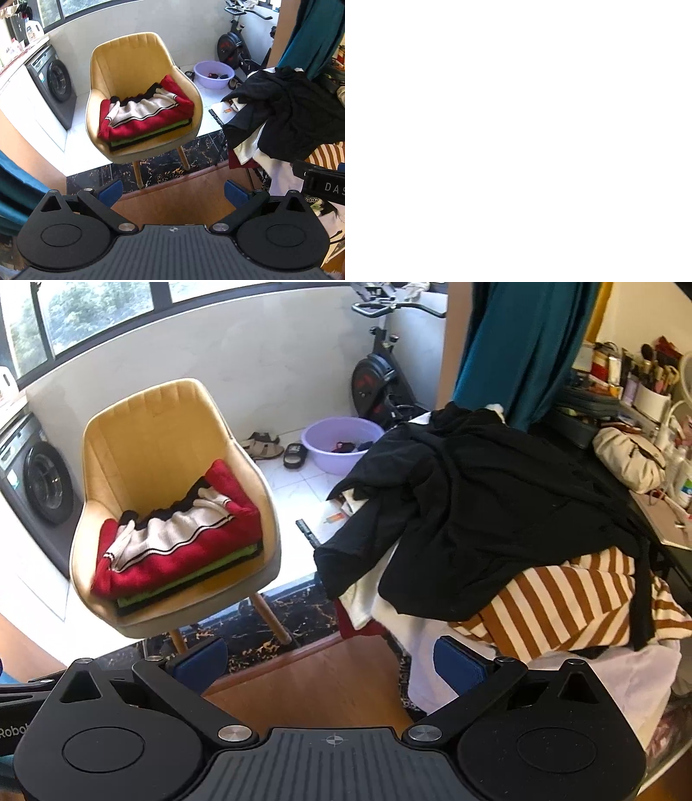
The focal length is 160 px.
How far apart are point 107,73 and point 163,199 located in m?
0.843

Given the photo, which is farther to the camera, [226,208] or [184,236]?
[226,208]

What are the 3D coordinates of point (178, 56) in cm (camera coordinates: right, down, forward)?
(5.6, -110.2, 186.8)

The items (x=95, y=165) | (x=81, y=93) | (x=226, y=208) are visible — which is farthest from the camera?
(x=81, y=93)

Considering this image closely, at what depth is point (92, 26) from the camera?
1197 millimetres

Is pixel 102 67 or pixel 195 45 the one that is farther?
pixel 195 45

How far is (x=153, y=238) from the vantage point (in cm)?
5.3

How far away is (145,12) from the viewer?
50.90 inches

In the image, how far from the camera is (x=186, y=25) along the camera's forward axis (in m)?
1.540

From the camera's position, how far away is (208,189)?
1.041 m

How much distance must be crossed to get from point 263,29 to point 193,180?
1800mm

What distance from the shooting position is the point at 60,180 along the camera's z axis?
97.2 centimetres

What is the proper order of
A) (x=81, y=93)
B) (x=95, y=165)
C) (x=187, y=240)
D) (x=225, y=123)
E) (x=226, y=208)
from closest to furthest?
(x=187, y=240), (x=225, y=123), (x=226, y=208), (x=95, y=165), (x=81, y=93)

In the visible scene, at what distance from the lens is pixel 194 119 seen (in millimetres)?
760

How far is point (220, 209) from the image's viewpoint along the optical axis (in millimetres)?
952

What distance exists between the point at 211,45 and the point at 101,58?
1.676m

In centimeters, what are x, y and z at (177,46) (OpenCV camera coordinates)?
(4.3, -118.7, 175.5)

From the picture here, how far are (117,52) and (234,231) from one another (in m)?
0.904

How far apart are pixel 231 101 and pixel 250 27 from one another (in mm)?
1424

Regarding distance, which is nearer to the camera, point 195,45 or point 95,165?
point 95,165

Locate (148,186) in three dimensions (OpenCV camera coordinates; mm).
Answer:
(-179, 315, 1069)

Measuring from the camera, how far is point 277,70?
583 mm

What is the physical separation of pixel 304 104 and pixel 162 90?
0.687 meters
